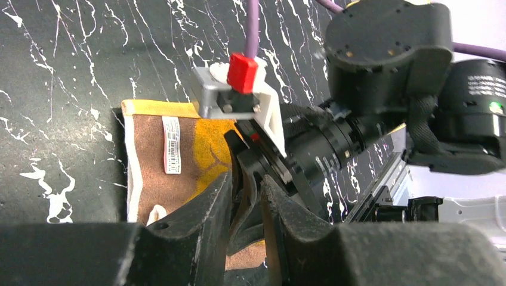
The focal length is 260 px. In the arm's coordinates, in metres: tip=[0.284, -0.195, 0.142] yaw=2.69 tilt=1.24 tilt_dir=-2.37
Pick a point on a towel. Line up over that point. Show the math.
Towel: pixel (174, 168)
Going straight down, the gripper lands at: (162, 185)
Error right in the picture ≈ 0.008 m
Error up in the picture ≈ 0.016 m
Picture right, in the arm's axes = (cos(yaw), sin(yaw)) = (cos(2.69), sin(2.69)) = (-0.900, 0.436)
Picture up, in the arm's axes = (-sin(yaw), cos(yaw)) = (-0.436, -0.900)
Move = error right · picture right + error up · picture up = 0.008 · (-0.900, 0.436) + 0.016 · (-0.436, -0.900) = (-0.014, -0.011) m
Target = tip + move = (0.284, -0.195) + (-0.014, -0.011) = (0.270, -0.206) m
Distance to move = √((-0.014)² + (-0.011)²) = 0.018 m
Lined up to begin with (within 0.02 m)? 0.018 < 0.02, so yes
